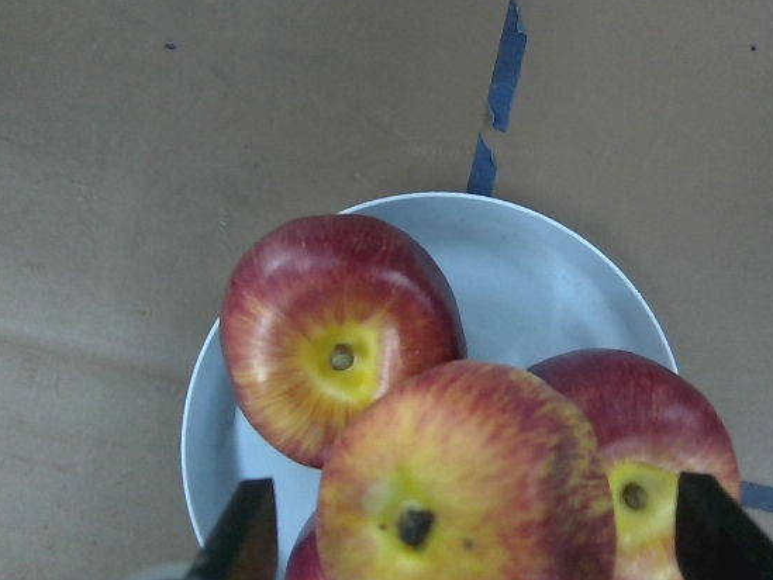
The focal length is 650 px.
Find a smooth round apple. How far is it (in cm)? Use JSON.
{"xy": [338, 310], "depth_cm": 18.1}
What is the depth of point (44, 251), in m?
0.25
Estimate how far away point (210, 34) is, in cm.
24.7
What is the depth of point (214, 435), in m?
0.24
